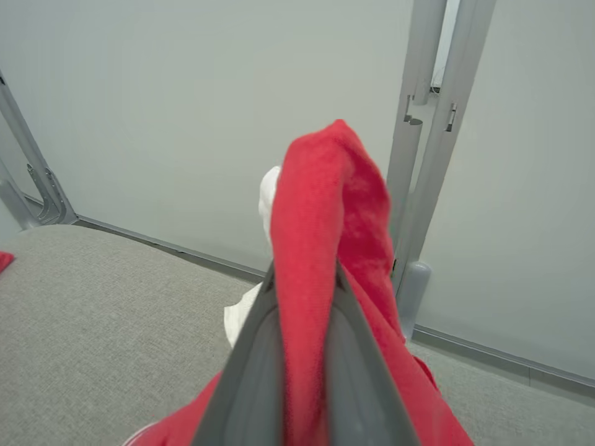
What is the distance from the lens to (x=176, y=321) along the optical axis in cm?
29.1

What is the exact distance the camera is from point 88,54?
1.920 feet

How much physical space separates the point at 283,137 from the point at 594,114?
0.392m

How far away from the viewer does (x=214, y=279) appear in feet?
1.164

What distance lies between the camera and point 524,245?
0.428 meters

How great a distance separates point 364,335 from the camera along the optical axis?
0.226 ft

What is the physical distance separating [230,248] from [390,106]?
48.3cm

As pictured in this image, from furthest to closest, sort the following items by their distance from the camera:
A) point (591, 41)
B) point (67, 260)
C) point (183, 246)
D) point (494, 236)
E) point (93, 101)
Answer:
point (183, 246) > point (93, 101) > point (494, 236) > point (67, 260) > point (591, 41)

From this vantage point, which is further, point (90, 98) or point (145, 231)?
point (145, 231)

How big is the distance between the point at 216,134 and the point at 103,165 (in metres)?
0.404

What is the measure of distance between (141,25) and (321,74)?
33.3cm

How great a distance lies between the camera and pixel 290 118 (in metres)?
0.486

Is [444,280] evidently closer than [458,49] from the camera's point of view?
No

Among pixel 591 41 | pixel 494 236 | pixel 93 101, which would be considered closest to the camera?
pixel 591 41

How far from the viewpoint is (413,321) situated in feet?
1.931

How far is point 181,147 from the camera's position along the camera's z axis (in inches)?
24.50

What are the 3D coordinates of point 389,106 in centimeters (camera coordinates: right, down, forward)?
(12.5, -15.8, 41.5)

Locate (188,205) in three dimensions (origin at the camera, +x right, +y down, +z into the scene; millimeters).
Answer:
(-255, -40, 716)

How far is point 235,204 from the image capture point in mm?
645

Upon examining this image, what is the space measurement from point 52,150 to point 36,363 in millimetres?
816

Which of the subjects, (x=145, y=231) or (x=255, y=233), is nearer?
(x=255, y=233)

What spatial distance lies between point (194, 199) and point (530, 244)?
62.5 cm

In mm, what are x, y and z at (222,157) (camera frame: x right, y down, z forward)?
(-146, -127, 592)
